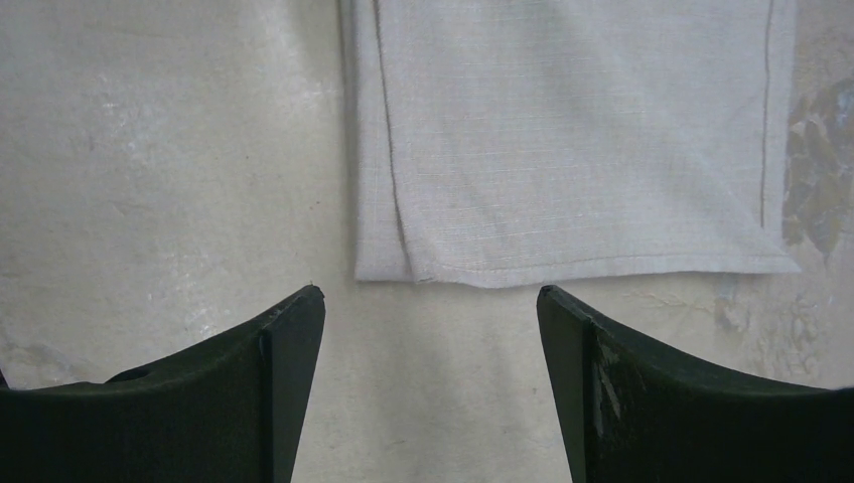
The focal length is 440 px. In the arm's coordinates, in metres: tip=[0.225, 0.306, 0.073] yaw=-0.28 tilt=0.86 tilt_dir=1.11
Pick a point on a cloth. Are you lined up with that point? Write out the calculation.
Cloth: at (567, 123)
Spot straight below the gripper: (410, 277)
Error right in the image ≈ 0.083 m
Error up in the image ≈ 0.076 m
Image right, in the arm's axes = (cos(yaw), sin(yaw)) = (cos(-0.28), sin(-0.28)) = (0.961, -0.276)
Image up, in the arm's axes = (-sin(yaw), cos(yaw)) = (0.276, 0.961)
Move = error right × image right + error up × image up = 0.083 × (0.961, -0.276) + 0.076 × (0.276, 0.961) = (0.101, 0.050) m
New position = tip + move = (0.225, 0.306) + (0.101, 0.050) = (0.326, 0.356) m
Length of the move = √(0.101² + 0.050²) = 0.113 m
Lined up (within 0.02 m)? 0.113 ≥ 0.02, so no
